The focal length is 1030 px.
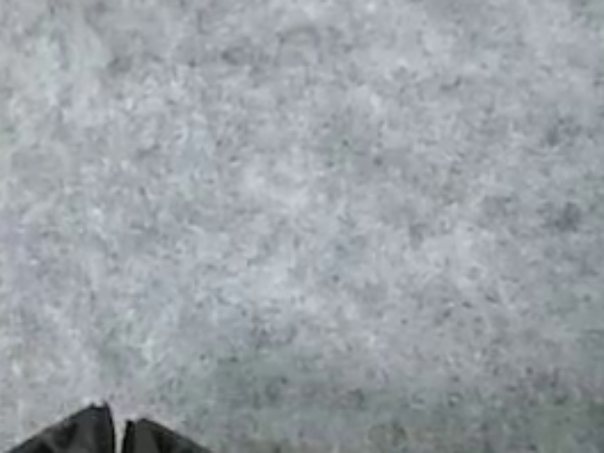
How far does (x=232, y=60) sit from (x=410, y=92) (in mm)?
30

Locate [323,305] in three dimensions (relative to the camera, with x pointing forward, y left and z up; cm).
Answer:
(16.3, -0.3, -1.2)

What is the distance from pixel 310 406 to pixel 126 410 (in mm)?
28

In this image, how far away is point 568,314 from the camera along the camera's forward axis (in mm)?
162

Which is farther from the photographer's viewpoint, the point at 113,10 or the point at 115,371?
the point at 113,10

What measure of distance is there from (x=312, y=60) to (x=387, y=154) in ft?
0.069

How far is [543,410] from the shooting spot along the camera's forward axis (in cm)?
15.7

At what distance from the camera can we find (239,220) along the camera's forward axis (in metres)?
0.167

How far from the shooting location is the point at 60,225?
0.166m

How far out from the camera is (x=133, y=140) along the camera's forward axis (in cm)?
17.1

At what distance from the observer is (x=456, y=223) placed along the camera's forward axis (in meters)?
0.167

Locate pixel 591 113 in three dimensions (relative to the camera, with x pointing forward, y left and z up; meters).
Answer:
(0.173, -0.046, 0.018)

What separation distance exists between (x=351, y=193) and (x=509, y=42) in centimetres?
3.7

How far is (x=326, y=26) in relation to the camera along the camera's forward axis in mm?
178

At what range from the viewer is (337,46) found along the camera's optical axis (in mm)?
177

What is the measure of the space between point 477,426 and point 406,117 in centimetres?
5.1

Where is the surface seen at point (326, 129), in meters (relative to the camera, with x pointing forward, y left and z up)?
(0.172, -0.004, 0.016)

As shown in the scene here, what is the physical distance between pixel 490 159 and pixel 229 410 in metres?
0.058

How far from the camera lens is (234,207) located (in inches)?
6.60
